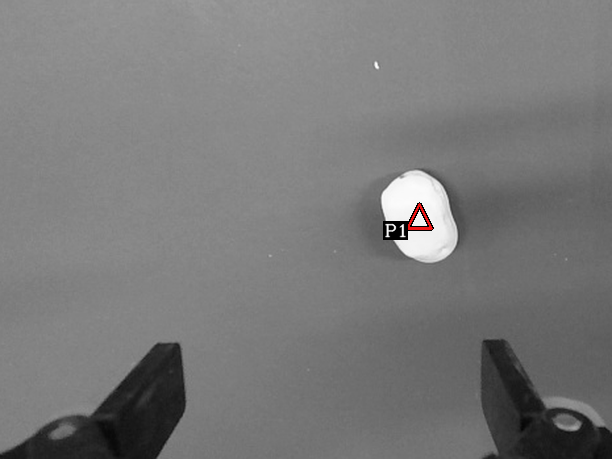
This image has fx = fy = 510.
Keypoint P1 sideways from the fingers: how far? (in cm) right 5.9
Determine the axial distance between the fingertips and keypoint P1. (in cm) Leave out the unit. 30.9
